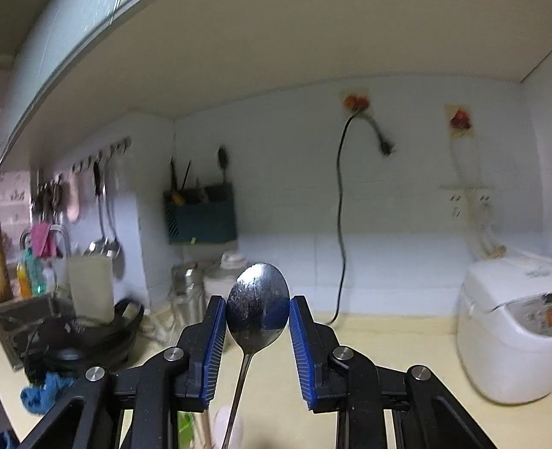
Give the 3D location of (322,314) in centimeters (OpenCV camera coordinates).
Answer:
(13.0, 24.5, 69.6)

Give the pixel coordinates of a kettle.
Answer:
[229, 279]

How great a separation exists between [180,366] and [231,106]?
79.4 cm

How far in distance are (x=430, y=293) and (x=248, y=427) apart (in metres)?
0.527

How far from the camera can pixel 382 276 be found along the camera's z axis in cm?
62.9

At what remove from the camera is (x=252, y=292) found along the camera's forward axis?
4.45 inches

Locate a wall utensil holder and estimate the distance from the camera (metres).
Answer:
[201,219], 0.726 metres

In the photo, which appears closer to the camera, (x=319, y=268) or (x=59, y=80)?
(x=59, y=80)

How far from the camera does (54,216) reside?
0.905m

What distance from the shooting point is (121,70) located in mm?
436

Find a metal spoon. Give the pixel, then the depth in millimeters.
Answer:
[257, 309], 111 millimeters

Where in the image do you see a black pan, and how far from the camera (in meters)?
(95,339), 0.435 meters

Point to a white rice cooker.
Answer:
(521, 326)

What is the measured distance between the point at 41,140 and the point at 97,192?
0.340 m

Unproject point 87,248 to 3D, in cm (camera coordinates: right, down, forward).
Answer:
(-67.5, 7.9, 77.5)

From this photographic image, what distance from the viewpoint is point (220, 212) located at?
706mm

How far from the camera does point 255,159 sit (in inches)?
28.78

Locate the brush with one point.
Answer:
[186,430]

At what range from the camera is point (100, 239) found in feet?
2.508

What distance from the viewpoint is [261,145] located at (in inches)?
28.36

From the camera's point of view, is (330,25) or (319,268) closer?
(330,25)

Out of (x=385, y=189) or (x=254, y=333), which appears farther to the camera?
(x=385, y=189)

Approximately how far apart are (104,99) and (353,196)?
0.711m
